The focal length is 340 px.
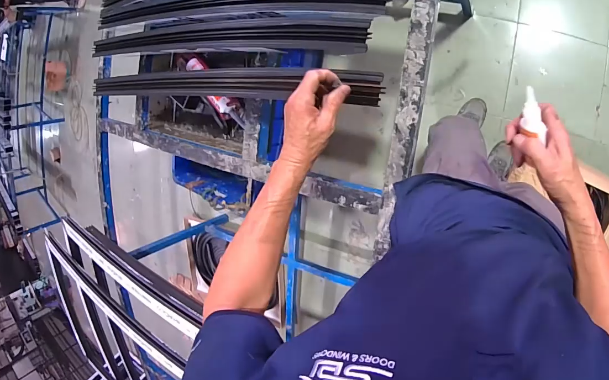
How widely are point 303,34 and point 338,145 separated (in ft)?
3.392

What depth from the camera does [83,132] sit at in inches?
114.28

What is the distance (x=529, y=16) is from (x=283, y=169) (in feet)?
4.039

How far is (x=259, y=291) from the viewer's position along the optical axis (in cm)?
42.5

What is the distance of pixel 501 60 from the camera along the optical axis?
109.1cm

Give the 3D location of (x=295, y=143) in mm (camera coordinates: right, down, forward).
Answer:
(-13, -61, 453)

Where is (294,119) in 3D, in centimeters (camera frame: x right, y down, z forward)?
(-1.4, -9.3, 44.6)

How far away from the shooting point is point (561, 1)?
91.0 cm

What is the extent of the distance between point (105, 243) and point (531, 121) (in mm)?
1457

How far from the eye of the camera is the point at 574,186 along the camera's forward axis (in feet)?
0.981

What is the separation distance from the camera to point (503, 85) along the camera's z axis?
1.115 metres

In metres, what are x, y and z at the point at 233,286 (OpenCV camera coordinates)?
(-0.092, 0.120, 0.413)

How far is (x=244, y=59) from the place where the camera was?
794mm

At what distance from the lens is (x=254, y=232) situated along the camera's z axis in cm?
44.1

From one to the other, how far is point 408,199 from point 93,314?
1837 millimetres

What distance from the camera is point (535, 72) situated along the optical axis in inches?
40.57

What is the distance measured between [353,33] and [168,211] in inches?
83.63
